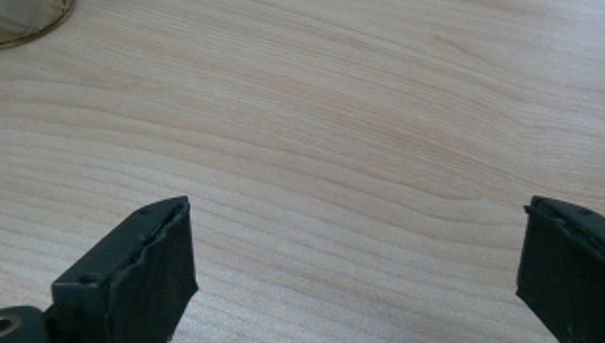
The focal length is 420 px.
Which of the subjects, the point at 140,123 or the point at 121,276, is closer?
the point at 121,276

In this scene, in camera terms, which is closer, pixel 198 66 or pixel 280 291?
pixel 280 291

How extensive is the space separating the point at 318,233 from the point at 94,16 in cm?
17.5

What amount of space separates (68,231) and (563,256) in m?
0.151

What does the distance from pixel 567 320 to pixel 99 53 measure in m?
0.218

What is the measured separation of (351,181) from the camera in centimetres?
16.3

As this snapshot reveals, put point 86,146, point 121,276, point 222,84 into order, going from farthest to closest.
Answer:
point 222,84 → point 86,146 → point 121,276

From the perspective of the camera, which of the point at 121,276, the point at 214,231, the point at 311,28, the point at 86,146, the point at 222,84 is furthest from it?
the point at 311,28

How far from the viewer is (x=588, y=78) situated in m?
0.197

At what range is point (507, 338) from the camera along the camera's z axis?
0.411 ft

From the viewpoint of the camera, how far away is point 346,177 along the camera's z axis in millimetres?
163

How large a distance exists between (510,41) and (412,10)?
0.178 ft

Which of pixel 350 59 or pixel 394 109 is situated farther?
pixel 350 59

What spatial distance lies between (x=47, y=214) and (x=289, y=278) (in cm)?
9.2

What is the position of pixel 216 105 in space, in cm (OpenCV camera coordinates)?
(-3.8, -2.9, 18.8)

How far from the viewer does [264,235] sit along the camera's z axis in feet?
0.488

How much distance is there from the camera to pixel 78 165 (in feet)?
0.554

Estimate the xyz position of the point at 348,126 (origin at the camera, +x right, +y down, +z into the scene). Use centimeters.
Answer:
(2.0, -1.9, 17.9)

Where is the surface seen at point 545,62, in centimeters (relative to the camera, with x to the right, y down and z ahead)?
(12.0, -5.3, 20.4)

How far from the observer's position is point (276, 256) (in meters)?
0.143

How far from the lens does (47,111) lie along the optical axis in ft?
0.614

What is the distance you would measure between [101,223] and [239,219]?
49 millimetres

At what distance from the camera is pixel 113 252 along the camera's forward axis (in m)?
0.070
